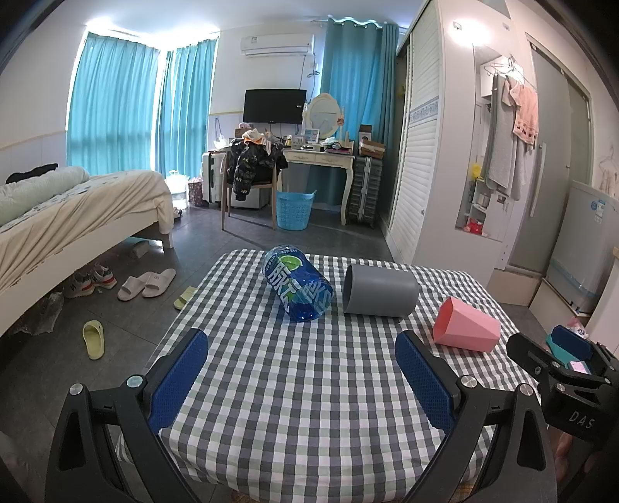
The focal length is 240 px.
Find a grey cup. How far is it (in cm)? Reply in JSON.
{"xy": [381, 290], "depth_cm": 31.6}
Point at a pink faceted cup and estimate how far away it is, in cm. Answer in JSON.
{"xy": [464, 323], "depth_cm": 25.1}
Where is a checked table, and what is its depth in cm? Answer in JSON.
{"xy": [310, 387], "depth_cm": 22.4}
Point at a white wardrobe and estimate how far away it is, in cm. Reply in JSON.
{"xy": [422, 155], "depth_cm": 123.8}
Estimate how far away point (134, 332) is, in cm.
84.6
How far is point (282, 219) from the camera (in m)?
2.081
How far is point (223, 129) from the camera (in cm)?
256.4
